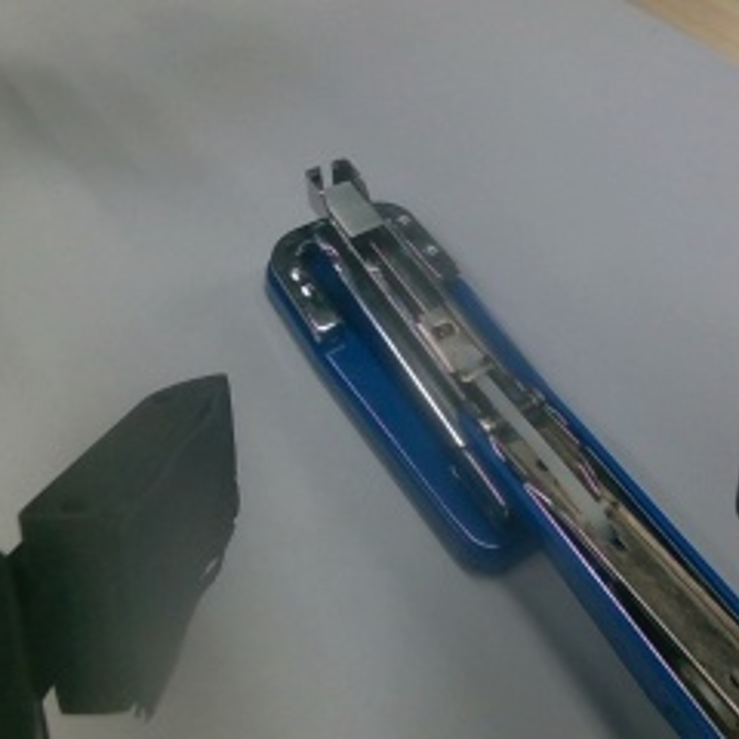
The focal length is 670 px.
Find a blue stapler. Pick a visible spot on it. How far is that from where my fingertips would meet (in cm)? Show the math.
Where the fingertips would meet: at (480, 407), depth ≈ 11.2 cm
Blue stapler: at (515, 484), depth ≈ 15.9 cm
Forward = object depth - fingertip depth = 15.9 - 11.2 = 4.7 cm
Right of the fingertips ≈ 1.2 cm
Down from the fingertips ≈ 2.1 cm
Straight-line distance = sqrt(forward^2 + right^2 + down^2) = sqrt(4.7^2 + 1.2^2 + 2.1^2) = 5.3 cm
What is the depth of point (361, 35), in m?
0.342
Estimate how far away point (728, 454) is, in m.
0.197
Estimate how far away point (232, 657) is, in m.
0.163
